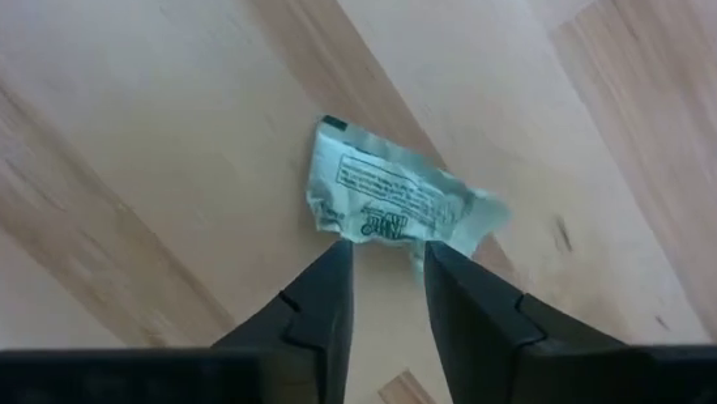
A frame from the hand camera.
does pixel (432, 262) sit further than 65 millimetres away from the lens
Yes
does pixel (351, 141) sit further than 80 millimetres away from the lens
Yes
does pixel (186, 298) sit further than 52 millimetres away from the lens
Yes
does pixel (674, 85) sit further than 80 millimetres away from the lens
Yes
does pixel (415, 177) sit further than 80 millimetres away from the lens
Yes
does pixel (354, 356) sit further than 60 millimetres away from the lens
Yes
Say the depth of pixel (465, 62). (Unit: millimeters) Tell me briefly.
114 millimetres.
Distance of pixel (354, 356) relative to pixel (432, 262) (millimeters)? Tell me briefly.
Looks like 45 millimetres.
